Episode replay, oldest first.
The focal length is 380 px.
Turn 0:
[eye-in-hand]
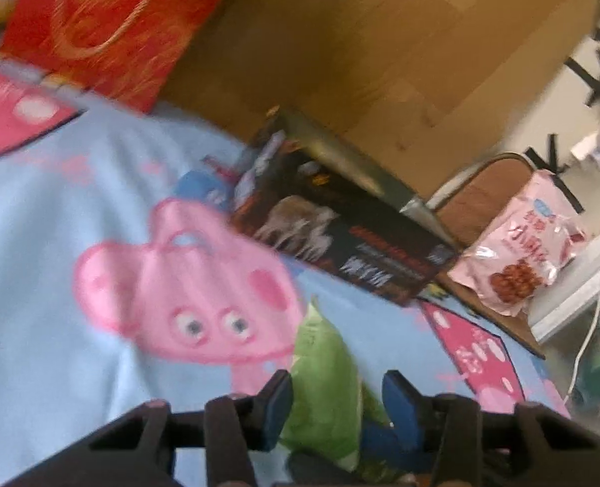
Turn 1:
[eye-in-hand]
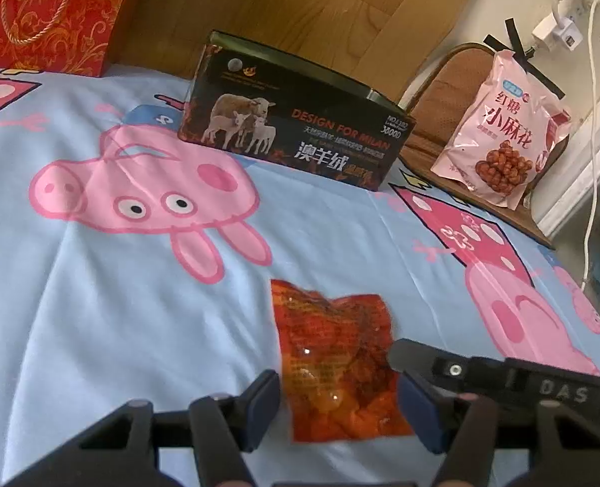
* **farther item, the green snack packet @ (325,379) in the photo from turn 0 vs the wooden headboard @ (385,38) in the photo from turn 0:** the wooden headboard
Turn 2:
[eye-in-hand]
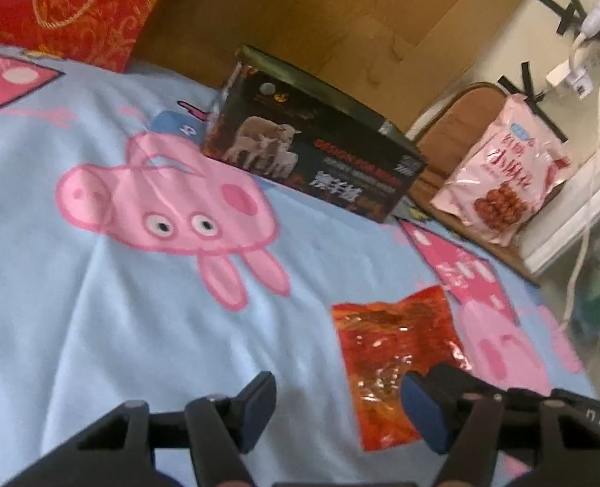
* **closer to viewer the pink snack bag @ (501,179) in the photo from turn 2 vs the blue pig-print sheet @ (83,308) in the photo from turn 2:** the blue pig-print sheet
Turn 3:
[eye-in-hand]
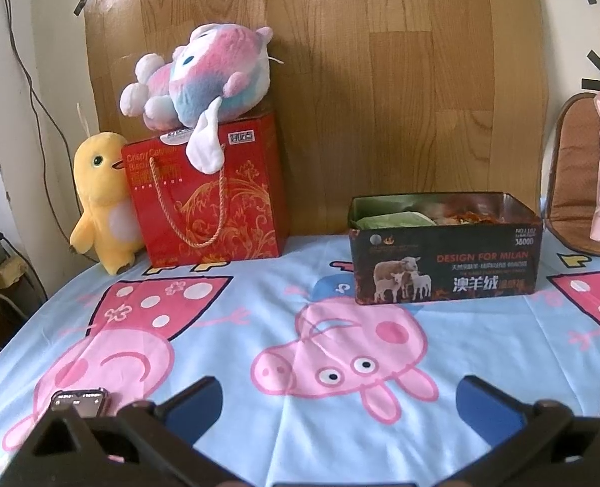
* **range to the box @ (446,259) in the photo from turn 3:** 33.8 cm
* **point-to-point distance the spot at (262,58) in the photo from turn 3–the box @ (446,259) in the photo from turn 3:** 32.9 cm
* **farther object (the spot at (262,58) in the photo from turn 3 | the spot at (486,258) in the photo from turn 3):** the spot at (262,58) in the photo from turn 3
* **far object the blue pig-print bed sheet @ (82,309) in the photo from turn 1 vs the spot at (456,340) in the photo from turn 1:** the spot at (456,340) in the photo from turn 1
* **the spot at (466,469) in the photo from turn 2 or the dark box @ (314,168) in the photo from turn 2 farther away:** the dark box @ (314,168) in the photo from turn 2
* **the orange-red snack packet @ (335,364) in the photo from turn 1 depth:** 17.0 cm
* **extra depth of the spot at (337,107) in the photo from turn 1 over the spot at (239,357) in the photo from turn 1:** 13.8 cm
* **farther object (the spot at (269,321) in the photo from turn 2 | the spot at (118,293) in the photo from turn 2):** the spot at (269,321) in the photo from turn 2
